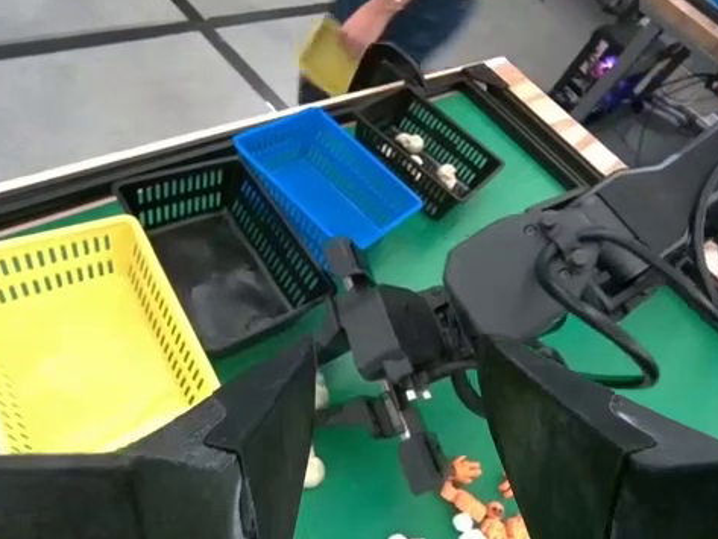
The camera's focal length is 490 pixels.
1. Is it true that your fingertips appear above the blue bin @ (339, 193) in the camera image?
no
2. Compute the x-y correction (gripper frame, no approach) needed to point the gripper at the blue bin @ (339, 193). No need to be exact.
3 cm to the left, 4 cm down
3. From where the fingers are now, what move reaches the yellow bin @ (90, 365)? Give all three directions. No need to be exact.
19 cm to the left, 12 cm down, 20 cm forward
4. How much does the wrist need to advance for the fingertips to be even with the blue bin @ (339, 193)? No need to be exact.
around 43 cm
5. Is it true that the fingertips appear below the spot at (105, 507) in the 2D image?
no
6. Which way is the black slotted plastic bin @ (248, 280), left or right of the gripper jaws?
left
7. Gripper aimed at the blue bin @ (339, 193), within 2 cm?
no
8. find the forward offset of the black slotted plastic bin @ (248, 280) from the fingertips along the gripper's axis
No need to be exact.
around 30 cm
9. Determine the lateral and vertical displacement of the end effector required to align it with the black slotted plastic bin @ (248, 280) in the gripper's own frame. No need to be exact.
10 cm to the left, 9 cm down
